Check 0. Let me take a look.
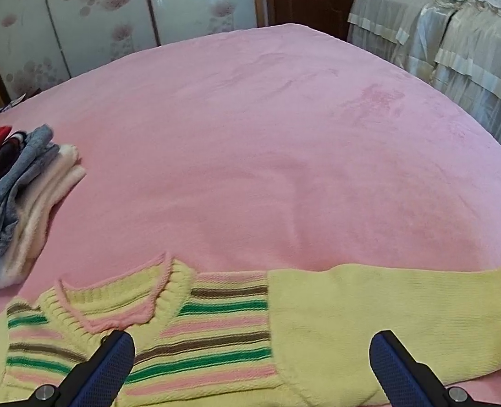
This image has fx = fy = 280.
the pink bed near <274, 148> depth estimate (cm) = 35.9
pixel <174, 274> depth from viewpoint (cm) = 22.5
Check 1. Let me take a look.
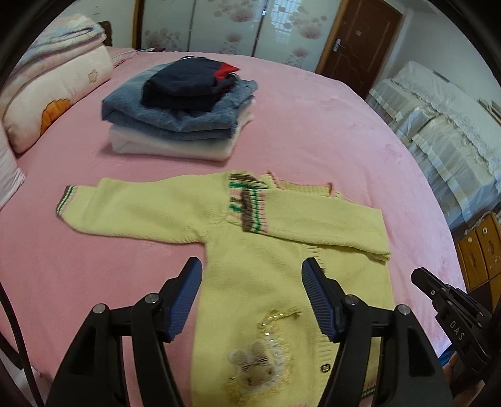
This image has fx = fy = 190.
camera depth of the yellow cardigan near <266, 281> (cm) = 22.0
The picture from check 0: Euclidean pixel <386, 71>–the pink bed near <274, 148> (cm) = 45.9
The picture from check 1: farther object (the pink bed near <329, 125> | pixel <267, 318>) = pink bed near <329, 125>
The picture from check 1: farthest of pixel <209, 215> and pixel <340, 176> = pixel <340, 176>
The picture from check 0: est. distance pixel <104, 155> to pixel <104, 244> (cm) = 20.8
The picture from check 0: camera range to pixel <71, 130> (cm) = 54.2
